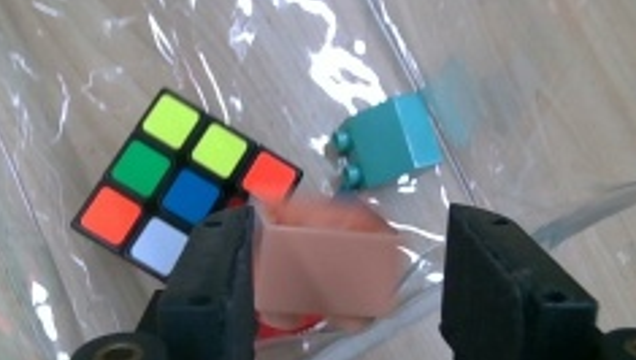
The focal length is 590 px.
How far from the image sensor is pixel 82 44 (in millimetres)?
249

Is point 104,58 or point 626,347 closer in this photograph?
point 626,347

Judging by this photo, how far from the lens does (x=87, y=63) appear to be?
0.813 feet

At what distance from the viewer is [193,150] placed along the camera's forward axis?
192mm

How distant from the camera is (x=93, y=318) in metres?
0.227

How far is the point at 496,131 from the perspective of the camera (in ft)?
0.934

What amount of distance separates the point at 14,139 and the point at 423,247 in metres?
0.178

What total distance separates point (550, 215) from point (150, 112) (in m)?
0.192

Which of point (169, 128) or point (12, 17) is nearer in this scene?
point (169, 128)

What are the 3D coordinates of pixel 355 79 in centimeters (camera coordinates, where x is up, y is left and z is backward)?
(4.6, -1.7, -27.4)

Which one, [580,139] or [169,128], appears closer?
[169,128]

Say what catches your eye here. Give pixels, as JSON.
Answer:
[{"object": "pink brick", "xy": [326, 274]}]

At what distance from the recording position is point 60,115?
0.241 metres

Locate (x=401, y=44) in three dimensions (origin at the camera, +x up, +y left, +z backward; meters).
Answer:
(0.064, -0.039, -0.283)

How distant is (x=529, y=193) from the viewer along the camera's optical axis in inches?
11.09

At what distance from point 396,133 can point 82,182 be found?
0.423 feet

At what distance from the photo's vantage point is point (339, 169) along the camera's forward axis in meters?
0.262

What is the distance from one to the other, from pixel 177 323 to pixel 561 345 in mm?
46
